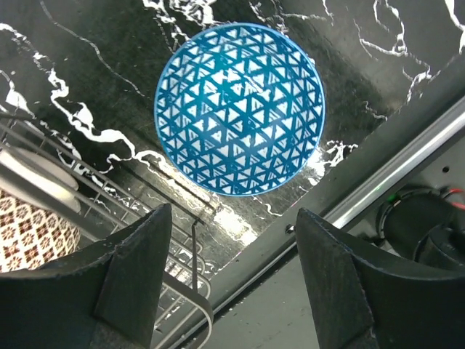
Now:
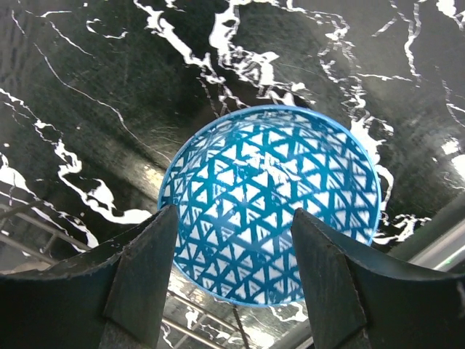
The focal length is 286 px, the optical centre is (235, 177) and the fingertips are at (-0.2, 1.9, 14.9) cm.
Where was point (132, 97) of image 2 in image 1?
[106, 34]
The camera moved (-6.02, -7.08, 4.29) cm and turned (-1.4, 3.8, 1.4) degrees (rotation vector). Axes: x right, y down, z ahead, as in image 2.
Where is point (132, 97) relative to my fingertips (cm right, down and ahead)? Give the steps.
Match in image 1: (106, 34)
Lens distortion: small
With the camera's turn undone = (106, 34) rotated by (1.4, -3.8, -1.4) degrees = (77, 24)
Parallax in y = 24 - 97 = -73 px
Pixels from centre = 24 - 177 = -153 px
Depth = (focal length × move down - pixels from centre × move ahead) / parallax = (286 × (-7.08) - (-153) × 4.29) / (-73) = (-2024.88 - (-656.37)) / (-73) = -1368.51 / (-73) = 18.7 cm
Right of the camera = (x - centre x) × depth / focal length = (132 - 235) × 18.7 / 286 = -6.7 cm
Down from the camera = (y - centre y) × depth / focal length = (97 - 177) × 18.7 / 286 = -5.2 cm
From the fingertips = (right, down, depth) - fingertips = (-6.7, -5.2, 18.7) - (-0.2, 1.9, 14.9) = (-6.5, -7.1, 3.8) cm
If I closed now, would that point be between the fingertips? no
